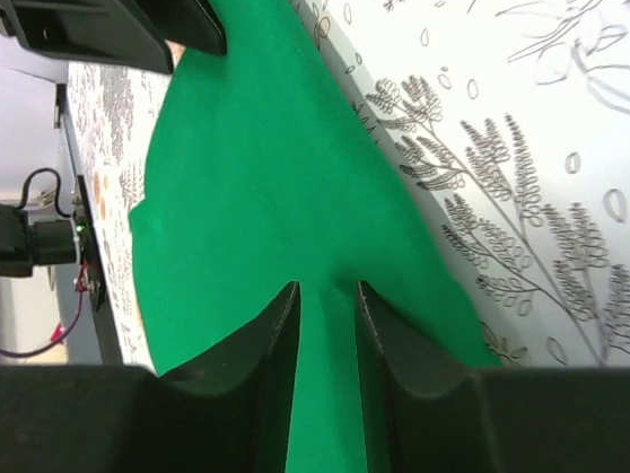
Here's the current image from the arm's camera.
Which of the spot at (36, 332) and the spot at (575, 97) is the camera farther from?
My answer is the spot at (36, 332).

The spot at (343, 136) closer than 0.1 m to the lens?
no

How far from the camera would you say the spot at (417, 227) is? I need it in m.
The depth is 0.131 m.

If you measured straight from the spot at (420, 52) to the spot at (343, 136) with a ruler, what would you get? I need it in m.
The distance is about 0.035 m.

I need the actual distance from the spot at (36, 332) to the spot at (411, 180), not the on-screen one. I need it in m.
Roughly 2.634 m in a straight line.

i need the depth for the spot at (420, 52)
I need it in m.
0.132 m, roughly.

